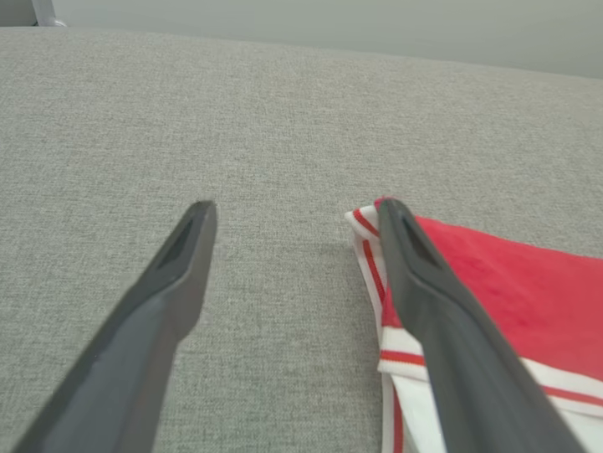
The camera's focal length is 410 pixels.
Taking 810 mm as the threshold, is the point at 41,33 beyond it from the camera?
no

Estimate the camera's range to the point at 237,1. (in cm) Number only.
55.8

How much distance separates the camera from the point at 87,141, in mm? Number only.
240

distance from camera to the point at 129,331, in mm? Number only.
68

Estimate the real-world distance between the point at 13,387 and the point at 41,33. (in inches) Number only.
12.7

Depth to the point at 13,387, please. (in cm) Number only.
15.6

